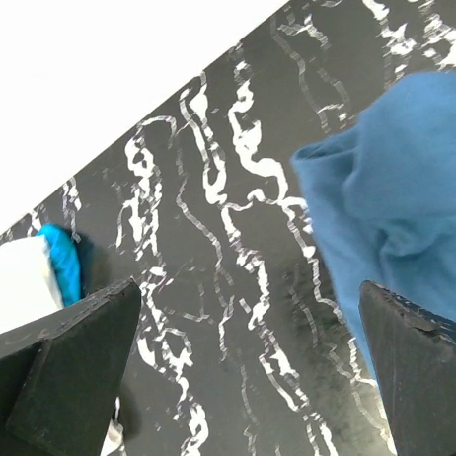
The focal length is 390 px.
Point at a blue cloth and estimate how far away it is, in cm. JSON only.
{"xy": [62, 252], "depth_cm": 36.7}
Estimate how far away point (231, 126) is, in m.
0.300
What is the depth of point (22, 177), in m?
0.364
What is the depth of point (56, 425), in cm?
8.8
